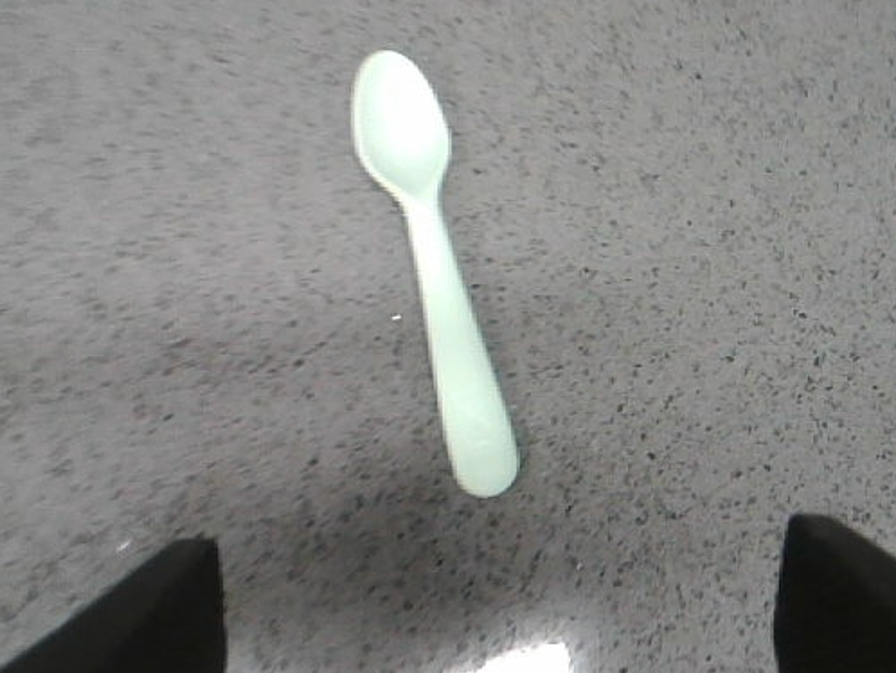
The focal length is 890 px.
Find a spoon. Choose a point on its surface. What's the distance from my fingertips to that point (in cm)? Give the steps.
Where the fingertips would meet: at (497, 582), depth ≈ 12.0 cm
Spoon: at (398, 121), depth ≈ 31.2 cm
Ahead = object depth - fingertip depth = 31.2 - 12.0 = 19.2 cm
Right of the fingertips ≈ -3.4 cm
Down from the fingertips ≈ -11.4 cm
Total distance = √(ahead² + right² + down²) = √(19.2² + (-3.4)² + (-11.4)²) = 22.6 cm
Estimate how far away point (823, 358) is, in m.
0.33
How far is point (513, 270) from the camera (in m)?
0.32
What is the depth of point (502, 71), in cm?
33.6
